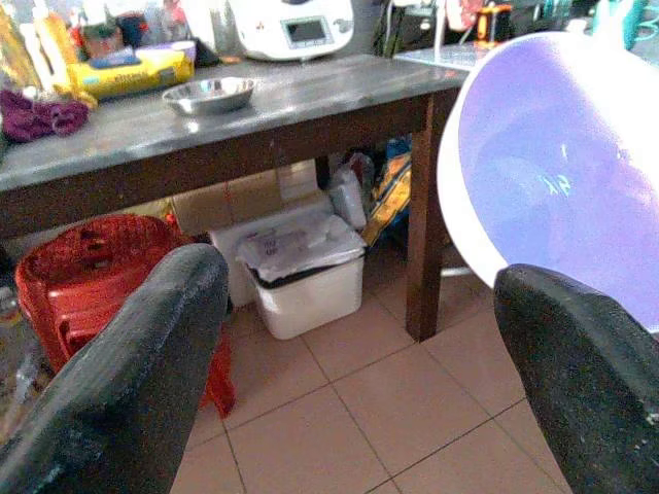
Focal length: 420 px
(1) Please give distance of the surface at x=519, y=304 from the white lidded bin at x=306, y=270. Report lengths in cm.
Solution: 103.4 centimeters
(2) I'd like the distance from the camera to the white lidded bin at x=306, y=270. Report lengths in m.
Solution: 1.117 meters
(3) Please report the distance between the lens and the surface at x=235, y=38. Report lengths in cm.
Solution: 117.9 centimeters
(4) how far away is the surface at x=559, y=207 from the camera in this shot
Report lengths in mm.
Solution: 230 millimeters
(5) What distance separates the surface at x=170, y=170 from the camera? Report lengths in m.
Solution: 0.621 meters
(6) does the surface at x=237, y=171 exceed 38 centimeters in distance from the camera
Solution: yep
